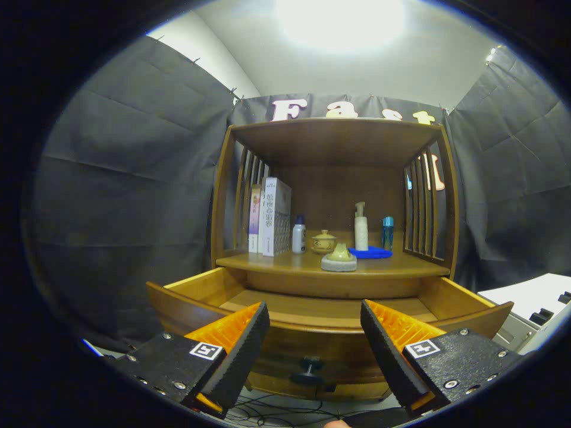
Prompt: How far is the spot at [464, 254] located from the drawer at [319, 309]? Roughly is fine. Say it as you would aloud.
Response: Forty-four inches.

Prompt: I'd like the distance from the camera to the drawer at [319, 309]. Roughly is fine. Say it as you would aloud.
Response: Fifteen inches.

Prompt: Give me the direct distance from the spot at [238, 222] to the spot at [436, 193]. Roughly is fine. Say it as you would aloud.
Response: Twenty-two inches.

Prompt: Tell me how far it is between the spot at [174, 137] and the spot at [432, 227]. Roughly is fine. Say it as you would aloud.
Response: Fifty inches.

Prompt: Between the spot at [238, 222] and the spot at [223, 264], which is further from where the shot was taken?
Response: The spot at [238, 222].

